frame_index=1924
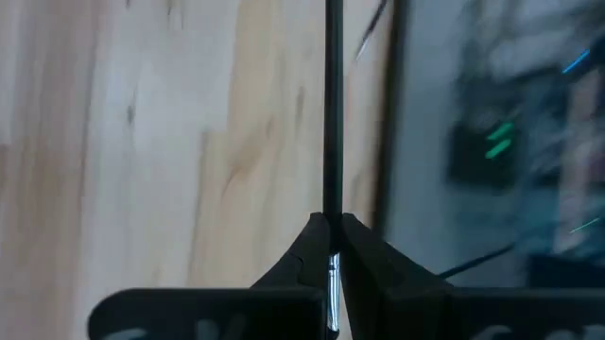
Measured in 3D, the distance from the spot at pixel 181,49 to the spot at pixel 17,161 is 12.3 cm.
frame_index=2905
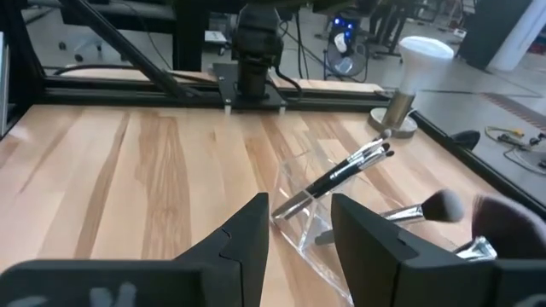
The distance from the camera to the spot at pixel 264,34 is 45.8 cm.
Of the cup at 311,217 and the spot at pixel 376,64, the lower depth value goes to the cup at 311,217.
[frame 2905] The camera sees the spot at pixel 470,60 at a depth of 465.0 cm.
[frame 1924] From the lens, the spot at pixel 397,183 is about 39.8 cm away.
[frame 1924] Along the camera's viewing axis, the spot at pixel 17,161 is 17.0 cm out.
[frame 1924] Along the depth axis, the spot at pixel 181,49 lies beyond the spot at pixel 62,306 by 3.7 cm.
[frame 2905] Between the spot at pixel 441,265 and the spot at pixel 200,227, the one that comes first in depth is the spot at pixel 441,265.
